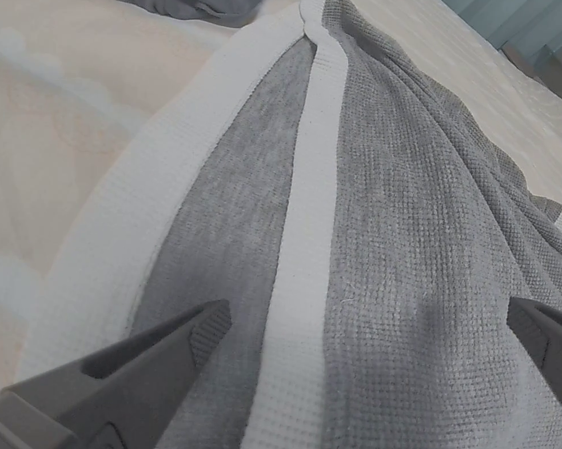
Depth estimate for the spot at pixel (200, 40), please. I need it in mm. 152 millimeters.
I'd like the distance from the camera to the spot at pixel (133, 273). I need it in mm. 93 millimeters.
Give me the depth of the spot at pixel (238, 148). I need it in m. 0.128 meters.
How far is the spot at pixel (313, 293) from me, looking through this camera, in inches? 4.3 inches.
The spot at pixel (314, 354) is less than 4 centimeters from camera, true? No.
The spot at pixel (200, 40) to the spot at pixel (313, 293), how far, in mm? 148 millimeters.
